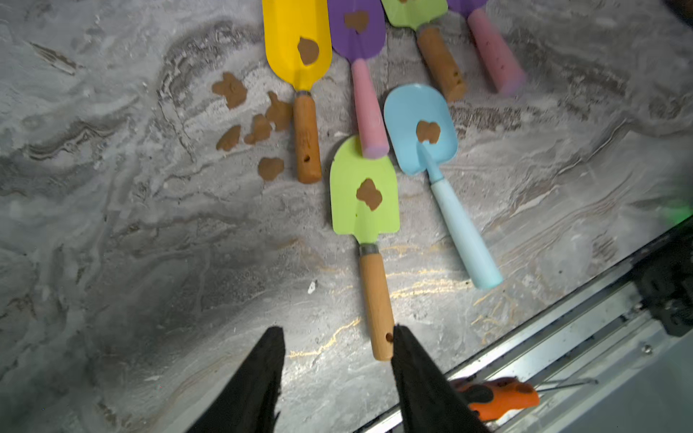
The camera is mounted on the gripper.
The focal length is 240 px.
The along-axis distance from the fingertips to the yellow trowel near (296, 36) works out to 0.24 meters.
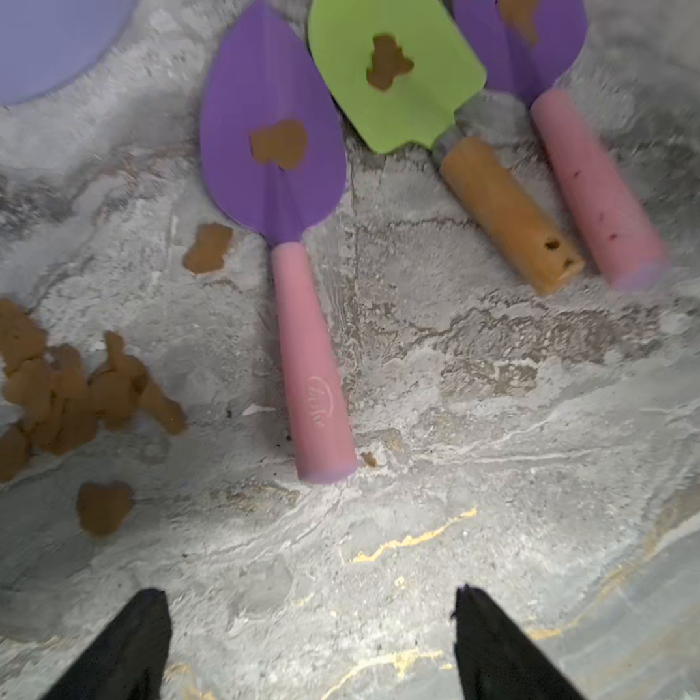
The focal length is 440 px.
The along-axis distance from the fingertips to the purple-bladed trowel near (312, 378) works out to 0.10 meters.
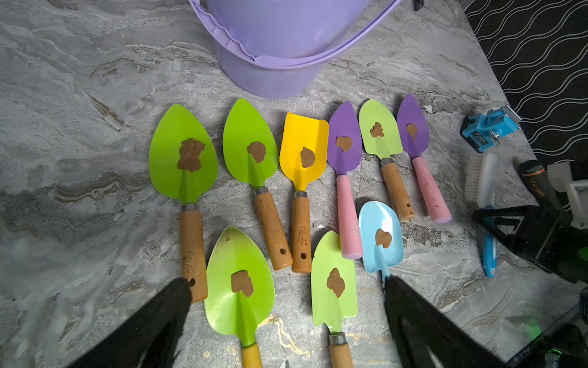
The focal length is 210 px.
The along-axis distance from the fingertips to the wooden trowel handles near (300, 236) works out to 0.12 meters.
